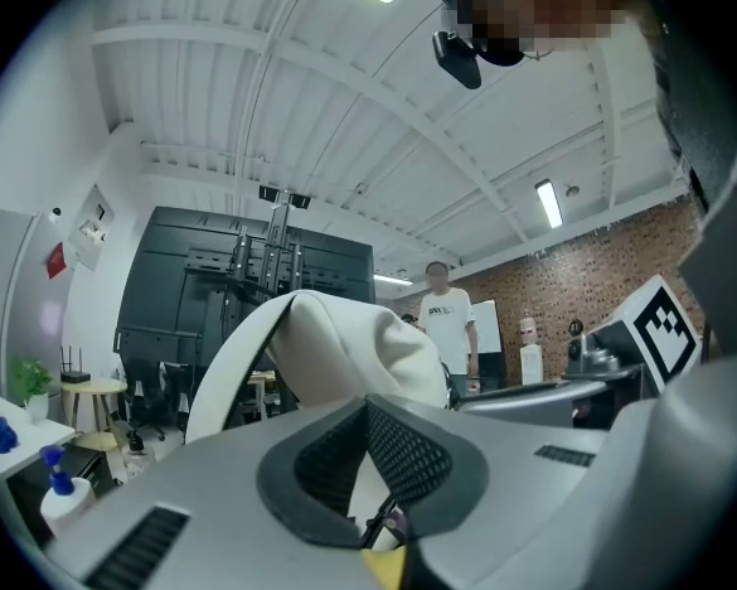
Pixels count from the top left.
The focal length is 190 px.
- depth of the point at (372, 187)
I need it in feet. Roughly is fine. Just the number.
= 8
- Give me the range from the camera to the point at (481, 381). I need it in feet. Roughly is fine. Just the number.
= 10
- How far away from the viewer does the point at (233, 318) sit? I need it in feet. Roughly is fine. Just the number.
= 2
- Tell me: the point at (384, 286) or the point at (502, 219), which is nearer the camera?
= point at (502, 219)
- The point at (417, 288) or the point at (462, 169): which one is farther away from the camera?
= point at (417, 288)
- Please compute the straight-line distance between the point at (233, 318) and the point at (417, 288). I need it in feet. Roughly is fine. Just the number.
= 15
